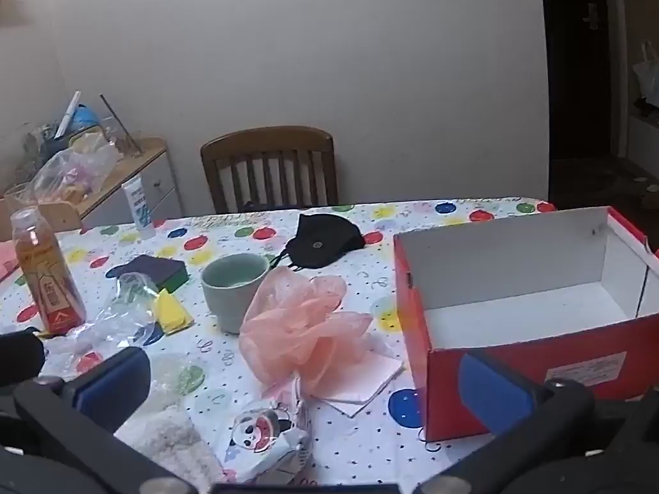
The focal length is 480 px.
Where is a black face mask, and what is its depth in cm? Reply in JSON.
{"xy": [322, 239], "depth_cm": 72.8}
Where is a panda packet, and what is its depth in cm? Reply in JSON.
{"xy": [261, 456], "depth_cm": 36.4}
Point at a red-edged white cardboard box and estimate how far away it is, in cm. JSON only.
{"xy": [561, 295], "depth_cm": 53.1}
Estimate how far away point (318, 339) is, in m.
0.446
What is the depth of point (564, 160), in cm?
287.3
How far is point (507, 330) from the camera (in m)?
0.497
